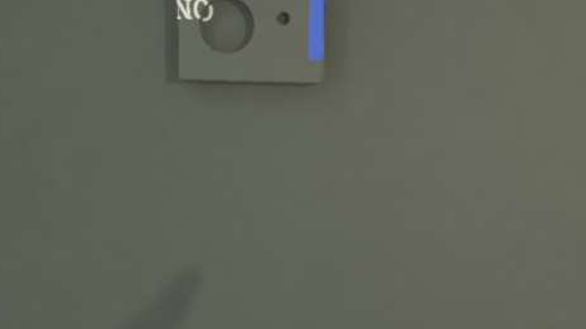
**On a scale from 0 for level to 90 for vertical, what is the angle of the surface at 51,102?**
About 0 degrees.

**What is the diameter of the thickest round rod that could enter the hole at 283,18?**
About 0.2 inches.

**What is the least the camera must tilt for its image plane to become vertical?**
About 82 degrees.

